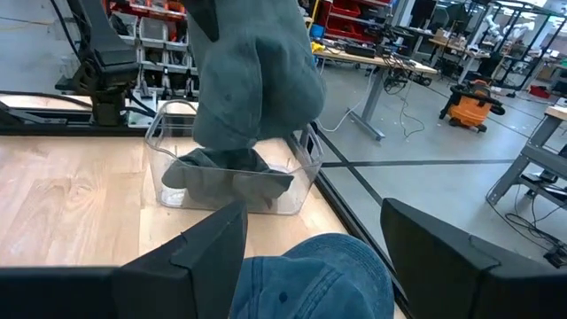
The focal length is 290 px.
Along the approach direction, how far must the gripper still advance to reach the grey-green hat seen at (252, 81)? Around 24.3 cm forward.
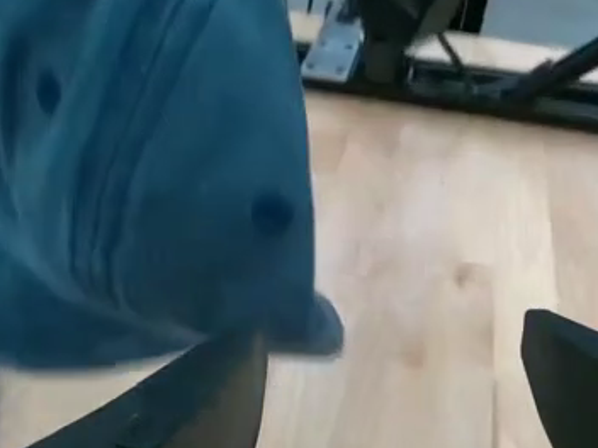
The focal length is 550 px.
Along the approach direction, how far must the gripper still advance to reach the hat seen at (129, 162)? Around 2.7 cm forward.
